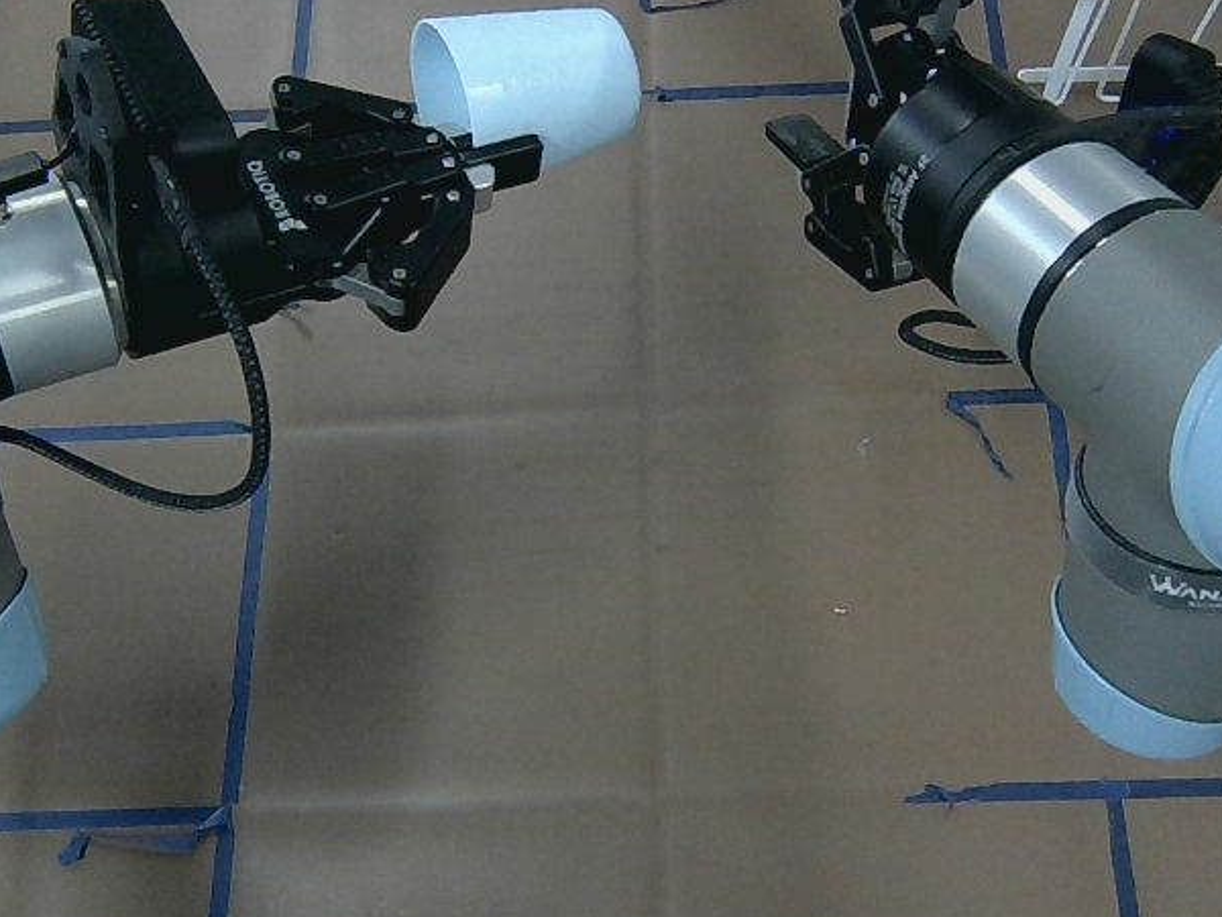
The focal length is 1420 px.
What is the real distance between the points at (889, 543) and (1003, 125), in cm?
39.3
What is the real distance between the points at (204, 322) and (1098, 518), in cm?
32.4
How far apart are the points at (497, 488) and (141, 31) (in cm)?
43.5
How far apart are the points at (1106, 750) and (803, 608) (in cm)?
18.3
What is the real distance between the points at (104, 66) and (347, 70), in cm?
55.8
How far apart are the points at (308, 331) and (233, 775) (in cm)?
28.6
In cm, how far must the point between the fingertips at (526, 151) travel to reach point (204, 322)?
15.9
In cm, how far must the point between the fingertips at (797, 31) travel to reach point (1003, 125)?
16.2
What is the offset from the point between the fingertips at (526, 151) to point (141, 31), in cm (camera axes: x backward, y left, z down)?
12.6, 12.1, -1.6
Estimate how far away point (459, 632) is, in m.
0.833
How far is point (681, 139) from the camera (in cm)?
96.5
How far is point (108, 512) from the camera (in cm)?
87.7
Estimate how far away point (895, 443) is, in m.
0.866
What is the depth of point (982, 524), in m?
0.841
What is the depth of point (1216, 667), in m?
0.477
